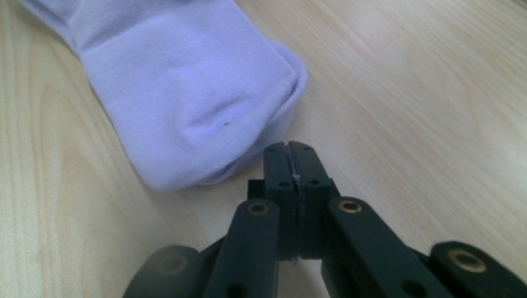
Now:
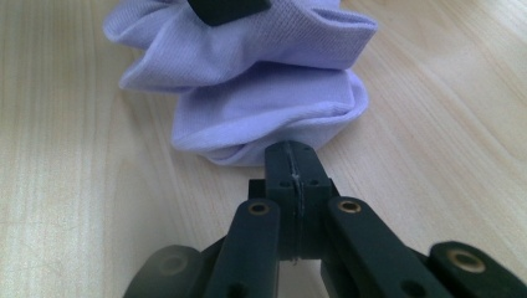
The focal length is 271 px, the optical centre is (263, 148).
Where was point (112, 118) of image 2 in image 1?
[31, 55]
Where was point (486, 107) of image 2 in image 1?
[354, 17]
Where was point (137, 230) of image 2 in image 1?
[63, 134]
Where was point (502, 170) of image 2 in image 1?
[363, 58]
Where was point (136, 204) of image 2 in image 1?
[60, 116]
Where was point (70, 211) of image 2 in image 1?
out of view
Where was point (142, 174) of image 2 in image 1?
[64, 94]
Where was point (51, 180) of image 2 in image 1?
out of view
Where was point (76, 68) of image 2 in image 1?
out of view
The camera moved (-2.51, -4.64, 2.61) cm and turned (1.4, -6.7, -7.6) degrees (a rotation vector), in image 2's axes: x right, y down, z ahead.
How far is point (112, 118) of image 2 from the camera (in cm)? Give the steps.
Same point in image 1: (31, 55)
Lens distortion: small
Without the rotation = (31, 55) rotated by (-1.4, 6.7, 7.6) degrees = (95, 45)
Disparity in y = 45 - 118 = -73 px
Pixels from centre = 45 - 148 = -103 px
Depth = (focal length * move down - pixels from centre * move ahead) / disparity = (271 * (-4.64) - (-103) * 2.61) / (-73) = (-1257.44 - (-268.83)) / (-73) = -988.61 / (-73) = 13.5 cm
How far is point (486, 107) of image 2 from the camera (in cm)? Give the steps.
Same point in image 1: (354, 17)
Lens distortion: small
Without the rotation = (354, 17) rotated by (-1.4, 6.7, 7.6) degrees = (407, 34)
Disparity in x = 407 - 486 = -79 px
Pixels from centre = 407 - 263 = 144 px
Depth = (focal length * move right - pixels from centre * move ahead) / disparity = (271 * (-2.51) - 144 * 2.61) / (-79) = (-680.21 - 375.84) / (-79) = -1056.05 / (-79) = 13.4 cm
